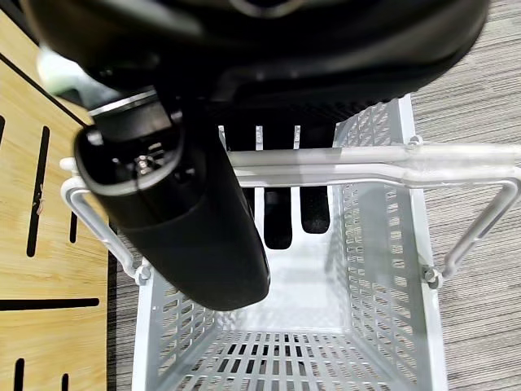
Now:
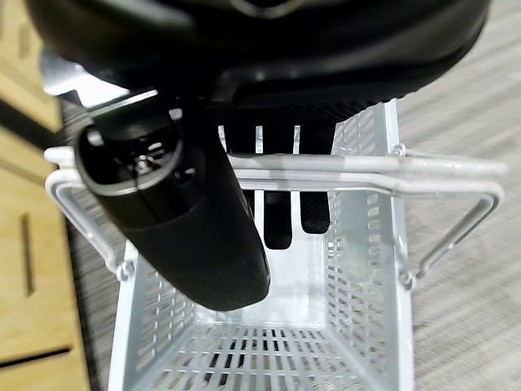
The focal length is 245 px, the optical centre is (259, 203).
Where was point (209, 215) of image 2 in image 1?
on the gripper
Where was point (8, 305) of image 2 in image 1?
[50, 240]
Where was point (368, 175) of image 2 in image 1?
moved
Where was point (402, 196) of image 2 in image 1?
moved
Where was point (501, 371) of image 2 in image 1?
out of view
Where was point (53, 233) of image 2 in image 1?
hidden
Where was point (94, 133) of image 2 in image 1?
on the gripper
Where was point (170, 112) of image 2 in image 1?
on the gripper
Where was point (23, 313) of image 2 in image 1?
[62, 251]
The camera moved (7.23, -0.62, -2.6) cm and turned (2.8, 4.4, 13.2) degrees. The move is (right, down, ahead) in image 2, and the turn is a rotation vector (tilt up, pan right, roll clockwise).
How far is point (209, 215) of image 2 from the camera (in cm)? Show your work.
Same point in image 1: it moves with the camera, so can't triangulate
Depth ≈ 7.2 cm
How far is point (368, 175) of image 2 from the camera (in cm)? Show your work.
Same point in image 1: it moved, so can't triangulate
Depth ≈ 9.6 cm
